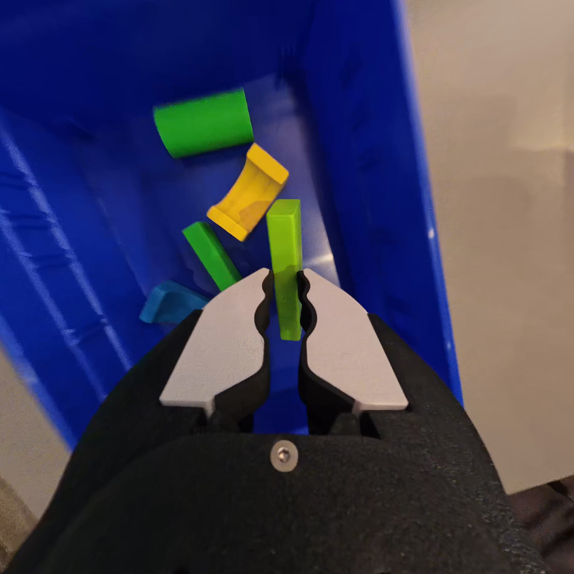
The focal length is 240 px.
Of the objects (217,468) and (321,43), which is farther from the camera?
(321,43)

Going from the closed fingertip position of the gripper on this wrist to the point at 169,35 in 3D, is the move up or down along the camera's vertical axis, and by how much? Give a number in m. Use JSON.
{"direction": "up", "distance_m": 0.126}

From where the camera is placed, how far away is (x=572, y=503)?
33.3 cm

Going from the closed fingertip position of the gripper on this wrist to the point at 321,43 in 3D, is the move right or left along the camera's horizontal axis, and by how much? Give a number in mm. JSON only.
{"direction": "right", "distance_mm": 22}

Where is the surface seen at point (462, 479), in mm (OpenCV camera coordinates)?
(36, 40, 50)

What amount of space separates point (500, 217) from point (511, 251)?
0.117ft

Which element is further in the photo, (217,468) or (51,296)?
(51,296)

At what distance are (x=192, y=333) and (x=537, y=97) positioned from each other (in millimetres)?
315

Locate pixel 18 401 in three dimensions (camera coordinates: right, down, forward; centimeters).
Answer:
(-25.8, 11.0, 23.1)

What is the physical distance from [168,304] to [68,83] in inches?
5.70

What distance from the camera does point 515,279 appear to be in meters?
0.233

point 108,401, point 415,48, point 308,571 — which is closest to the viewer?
point 308,571

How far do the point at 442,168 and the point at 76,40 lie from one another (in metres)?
0.253

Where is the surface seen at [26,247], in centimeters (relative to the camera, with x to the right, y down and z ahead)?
(-14.2, -2.1, 13.1)

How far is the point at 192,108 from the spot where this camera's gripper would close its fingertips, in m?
0.124

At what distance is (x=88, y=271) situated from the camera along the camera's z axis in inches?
6.42

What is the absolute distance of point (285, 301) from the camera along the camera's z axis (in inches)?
5.86

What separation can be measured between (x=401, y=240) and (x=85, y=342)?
200 mm

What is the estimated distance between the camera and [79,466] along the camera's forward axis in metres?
0.050

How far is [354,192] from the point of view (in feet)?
0.553

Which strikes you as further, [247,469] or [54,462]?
[54,462]

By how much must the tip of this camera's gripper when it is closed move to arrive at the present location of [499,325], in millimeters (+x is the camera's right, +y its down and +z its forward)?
(214, 46, 98)

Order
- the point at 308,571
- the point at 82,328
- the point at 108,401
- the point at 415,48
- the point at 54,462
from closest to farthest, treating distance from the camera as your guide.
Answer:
the point at 308,571 → the point at 108,401 → the point at 82,328 → the point at 415,48 → the point at 54,462

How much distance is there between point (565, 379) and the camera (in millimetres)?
261

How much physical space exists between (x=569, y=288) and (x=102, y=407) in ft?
1.221

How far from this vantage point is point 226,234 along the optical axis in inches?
8.11

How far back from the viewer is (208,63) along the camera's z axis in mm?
153
